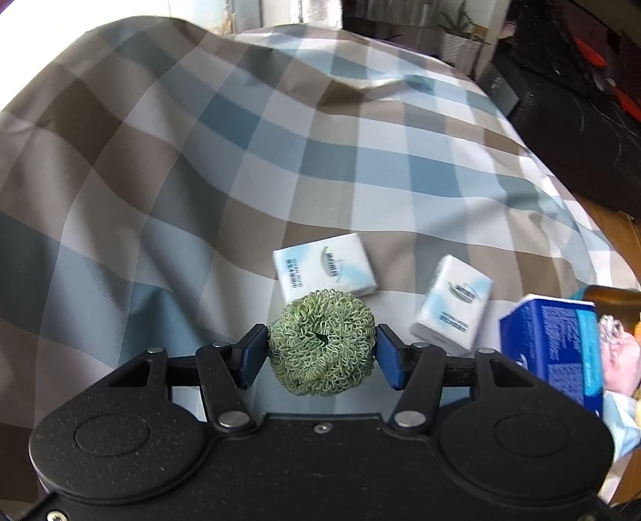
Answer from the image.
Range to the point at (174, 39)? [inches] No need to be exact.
approximately 10 inches

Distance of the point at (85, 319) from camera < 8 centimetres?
no

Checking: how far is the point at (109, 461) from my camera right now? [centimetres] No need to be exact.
approximately 4 centimetres

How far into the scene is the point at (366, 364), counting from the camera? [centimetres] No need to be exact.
approximately 13 centimetres

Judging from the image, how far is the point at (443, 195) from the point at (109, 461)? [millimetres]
approximately 339 millimetres

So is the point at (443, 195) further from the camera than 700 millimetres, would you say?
no

